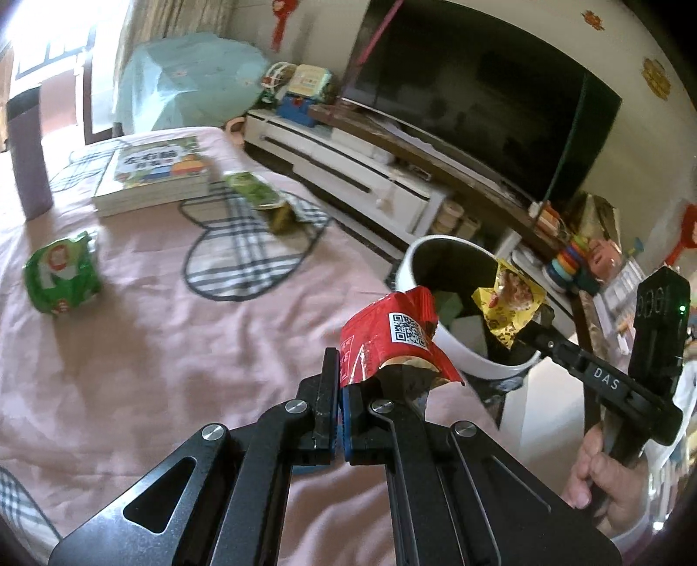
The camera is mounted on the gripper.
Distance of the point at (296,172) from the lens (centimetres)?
130.4 cm

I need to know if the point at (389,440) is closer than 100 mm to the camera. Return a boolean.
true

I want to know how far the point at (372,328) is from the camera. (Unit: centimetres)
11.5 cm

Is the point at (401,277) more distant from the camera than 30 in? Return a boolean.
false

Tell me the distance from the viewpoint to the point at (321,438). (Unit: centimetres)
7.1 cm

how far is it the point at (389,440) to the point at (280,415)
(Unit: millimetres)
34 mm

